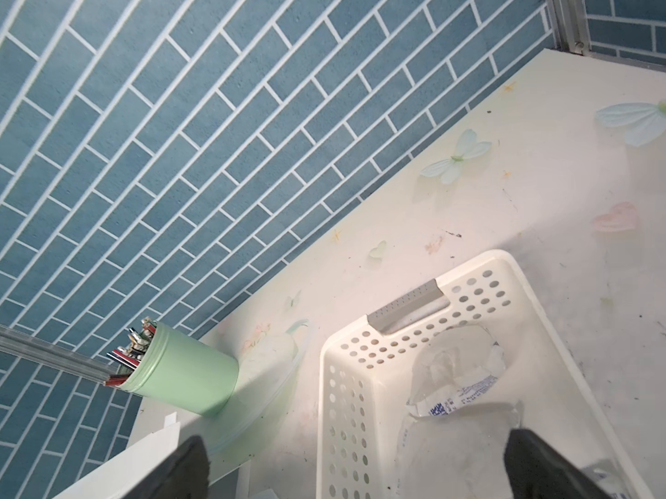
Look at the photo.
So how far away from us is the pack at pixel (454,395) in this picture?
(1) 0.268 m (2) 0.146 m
(1) 0.268 m
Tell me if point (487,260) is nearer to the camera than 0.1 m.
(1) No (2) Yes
(1) No
